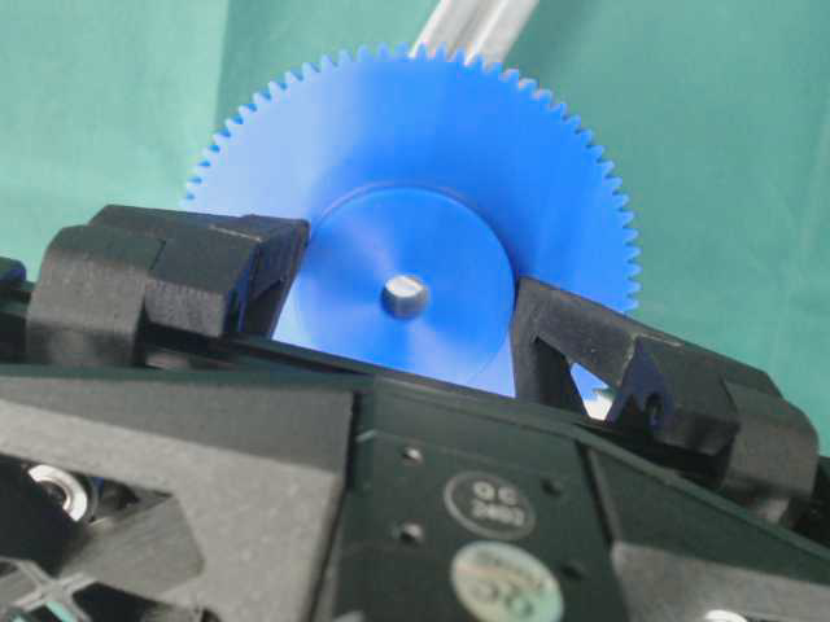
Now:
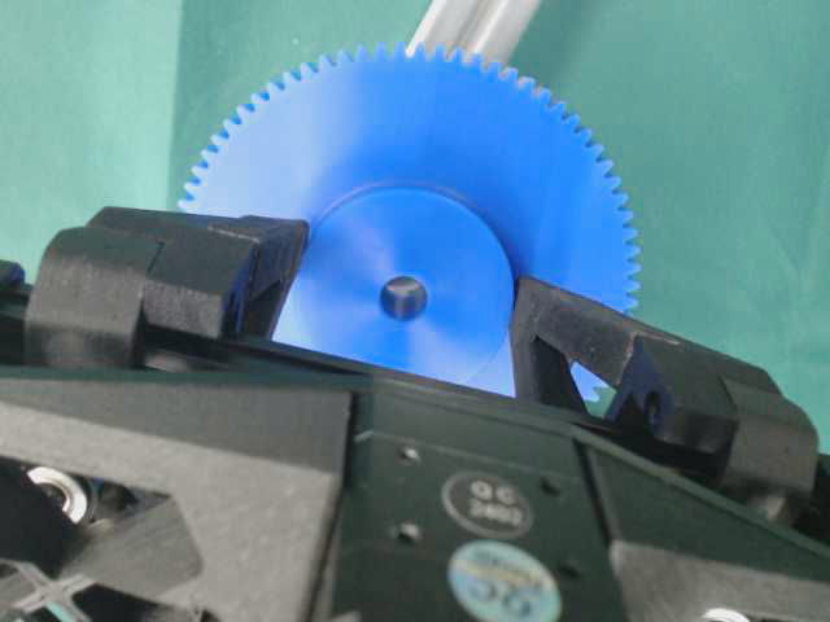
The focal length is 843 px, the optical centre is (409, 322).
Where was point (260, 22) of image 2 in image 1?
out of view
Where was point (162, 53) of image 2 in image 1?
out of view
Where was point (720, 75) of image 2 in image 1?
[711, 20]
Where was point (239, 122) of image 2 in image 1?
moved
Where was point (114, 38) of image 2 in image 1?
out of view
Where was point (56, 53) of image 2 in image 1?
out of view
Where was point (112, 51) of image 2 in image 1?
out of view
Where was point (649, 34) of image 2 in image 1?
out of view
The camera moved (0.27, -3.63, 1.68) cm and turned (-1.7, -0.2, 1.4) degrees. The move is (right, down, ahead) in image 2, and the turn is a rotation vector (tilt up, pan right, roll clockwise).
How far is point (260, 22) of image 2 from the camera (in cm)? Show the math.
Match in image 1: out of view, so can't triangulate
Depth ≈ 26.3 cm
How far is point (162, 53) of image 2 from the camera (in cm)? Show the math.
Match in image 1: out of view, so can't triangulate
Depth ≈ 26.6 cm
